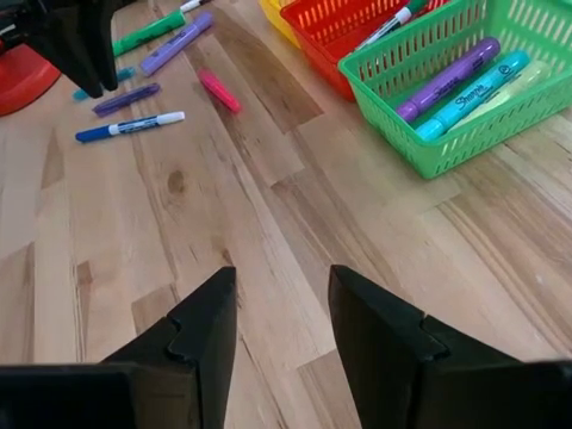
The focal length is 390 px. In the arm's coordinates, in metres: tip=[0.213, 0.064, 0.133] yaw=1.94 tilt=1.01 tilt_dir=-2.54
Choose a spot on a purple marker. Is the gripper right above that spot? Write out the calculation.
Purple marker: at (485, 51)
Where the gripper would land: (357, 384)
Error right in the image ≈ 0.142 m
Error up in the image ≈ 0.239 m
Image right, in the arm's axes = (cos(yaw), sin(yaw)) = (cos(1.94), sin(1.94)) = (-0.361, 0.933)
Image up, in the arm's axes = (-sin(yaw), cos(yaw)) = (-0.933, -0.361)
Move = error right × image right + error up × image up = 0.142 × (-0.361, 0.933) + 0.239 × (-0.933, -0.361) = (-0.274, 0.046) m
Target = tip + move = (0.213, 0.064) + (-0.274, 0.046) = (-0.061, 0.110) m
Length of the move = √((-0.274)² + 0.046²) = 0.278 m
Lined up (within 0.02 m)? 0.278 ≥ 0.02, so no
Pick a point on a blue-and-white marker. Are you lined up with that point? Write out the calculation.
Blue-and-white marker: at (141, 124)
Where the gripper would land: (357, 384)
Error right in the image ≈ -0.190 m
Error up in the image ≈ 0.276 m
Image right, in the arm's axes = (cos(yaw), sin(yaw)) = (cos(1.94), sin(1.94)) = (-0.361, 0.933)
Image up, in the arm's axes = (-sin(yaw), cos(yaw)) = (-0.933, -0.361)
Move = error right × image right + error up × image up = -0.190 × (-0.361, 0.933) + 0.276 × (-0.933, -0.361) = (-0.189, -0.277) m
Target = tip + move = (0.213, 0.064) + (-0.189, -0.277) = (0.024, -0.213) m
Length of the move = √((-0.189)² + (-0.277)²) = 0.335 m
Lined up (within 0.02 m)? 0.335 ≥ 0.02, so no
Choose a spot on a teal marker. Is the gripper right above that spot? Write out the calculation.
Teal marker: at (501, 73)
Where the gripper would land: (357, 384)
Error right in the image ≈ 0.142 m
Error up in the image ≈ 0.210 m
Image right, in the arm's axes = (cos(yaw), sin(yaw)) = (cos(1.94), sin(1.94)) = (-0.361, 0.933)
Image up, in the arm's axes = (-sin(yaw), cos(yaw)) = (-0.933, -0.361)
Move = error right × image right + error up × image up = 0.142 × (-0.361, 0.933) + 0.210 × (-0.933, -0.361) = (-0.247, 0.057) m
Target = tip + move = (0.213, 0.064) + (-0.247, 0.057) = (-0.034, 0.121) m
Length of the move = √((-0.247)² + 0.057²) = 0.253 m
Lined up (within 0.02 m)? 0.253 ≥ 0.02, so no
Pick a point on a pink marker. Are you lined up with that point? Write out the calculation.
Pink marker: at (210, 81)
Where the gripper would land: (357, 384)
Error right in the image ≈ -0.110 m
Error up in the image ≈ 0.318 m
Image right, in the arm's axes = (cos(yaw), sin(yaw)) = (cos(1.94), sin(1.94)) = (-0.361, 0.933)
Image up, in the arm's axes = (-sin(yaw), cos(yaw)) = (-0.933, -0.361)
Move = error right × image right + error up × image up = -0.110 × (-0.361, 0.933) + 0.318 × (-0.933, -0.361) = (-0.257, -0.217) m
Target = tip + move = (0.213, 0.064) + (-0.257, -0.217) = (-0.044, -0.153) m
Length of the move = √((-0.257)² + (-0.217)²) = 0.336 m
Lined up (within 0.02 m)? 0.336 ≥ 0.02, so no
